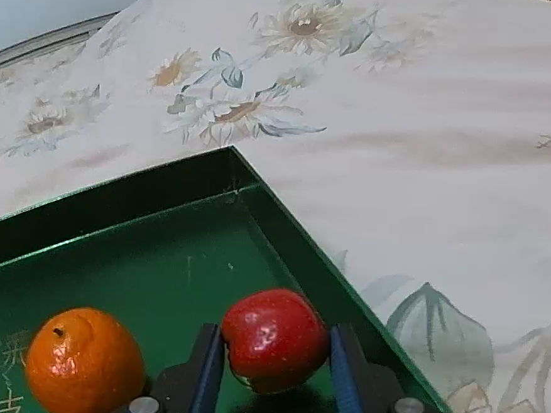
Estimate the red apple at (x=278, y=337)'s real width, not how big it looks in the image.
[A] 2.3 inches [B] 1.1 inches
B
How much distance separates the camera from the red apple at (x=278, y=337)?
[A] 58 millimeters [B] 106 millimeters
B
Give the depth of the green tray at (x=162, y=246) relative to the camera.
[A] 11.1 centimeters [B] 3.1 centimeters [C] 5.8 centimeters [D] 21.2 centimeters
D
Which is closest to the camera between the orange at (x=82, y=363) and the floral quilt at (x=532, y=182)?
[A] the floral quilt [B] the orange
B
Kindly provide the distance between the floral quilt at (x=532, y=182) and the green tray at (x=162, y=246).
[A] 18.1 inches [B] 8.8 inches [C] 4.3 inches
B
